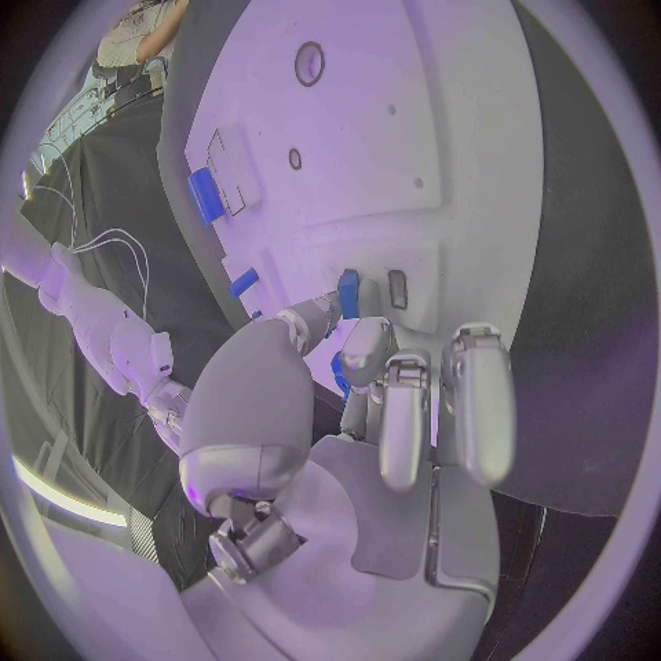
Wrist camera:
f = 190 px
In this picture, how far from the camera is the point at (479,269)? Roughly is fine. approximately 3in
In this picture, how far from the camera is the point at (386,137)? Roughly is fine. approximately 3in
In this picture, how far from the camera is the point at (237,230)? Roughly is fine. approximately 9in
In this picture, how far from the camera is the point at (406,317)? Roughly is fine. approximately 5in
